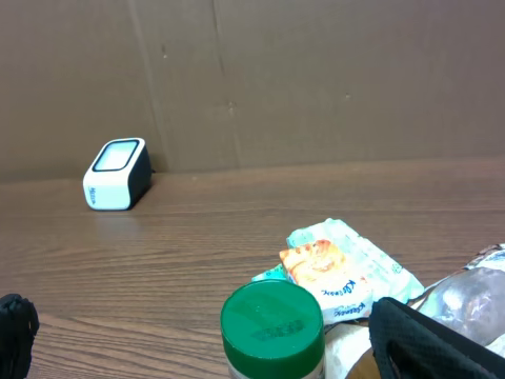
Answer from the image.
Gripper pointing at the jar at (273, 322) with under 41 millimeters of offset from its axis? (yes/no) No.
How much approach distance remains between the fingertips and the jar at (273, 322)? Approximately 0.086 meters.
